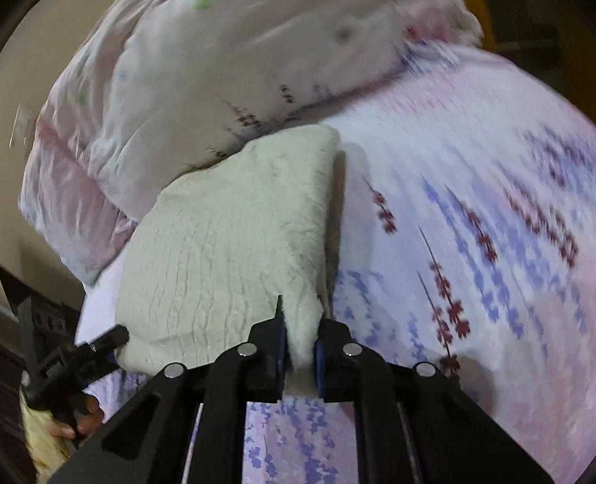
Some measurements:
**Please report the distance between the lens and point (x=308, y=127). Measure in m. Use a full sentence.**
The distance between the lens and point (x=308, y=127) is 0.190 meters.

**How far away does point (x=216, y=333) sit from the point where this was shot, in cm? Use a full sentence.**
In camera coordinates, point (x=216, y=333) has a depth of 12.2 centimeters.

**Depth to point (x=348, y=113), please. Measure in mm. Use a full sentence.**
The depth of point (x=348, y=113) is 235 millimeters.

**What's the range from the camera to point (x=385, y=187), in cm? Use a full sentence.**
From the lens, point (x=385, y=187) is about 16.2 centimeters away.

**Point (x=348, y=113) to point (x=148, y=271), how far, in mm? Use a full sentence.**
Point (x=148, y=271) lies at a distance from point (x=348, y=113) of about 258 millimeters.

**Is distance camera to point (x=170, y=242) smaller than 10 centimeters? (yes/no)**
no

